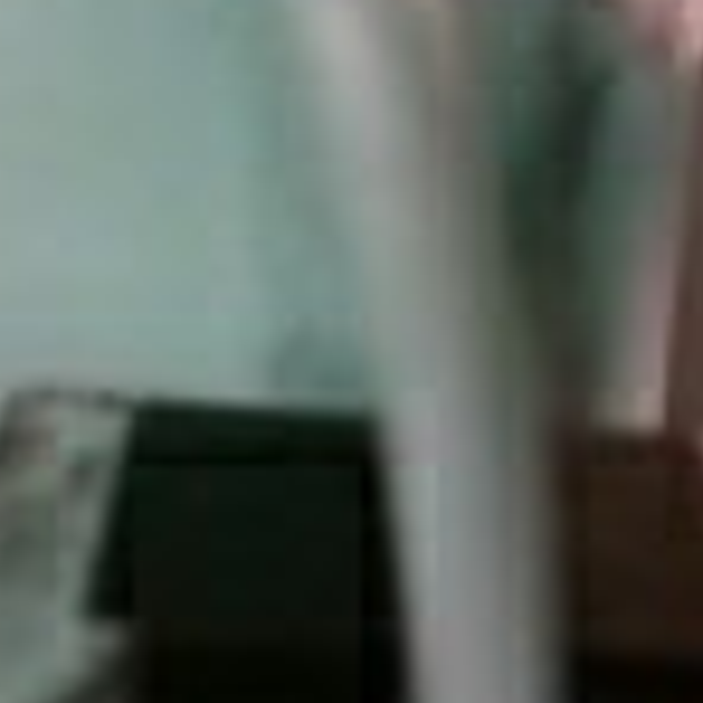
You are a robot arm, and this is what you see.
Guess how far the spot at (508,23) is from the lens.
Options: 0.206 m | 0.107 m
0.107 m
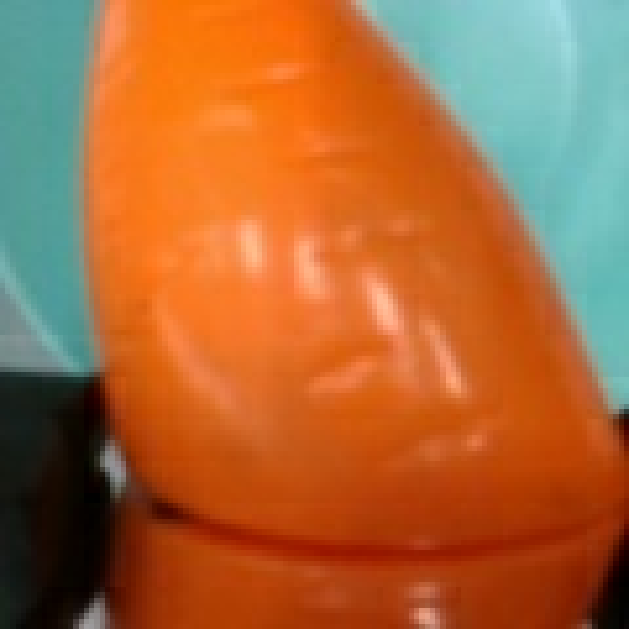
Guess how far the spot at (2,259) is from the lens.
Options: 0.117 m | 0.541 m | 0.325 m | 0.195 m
0.117 m
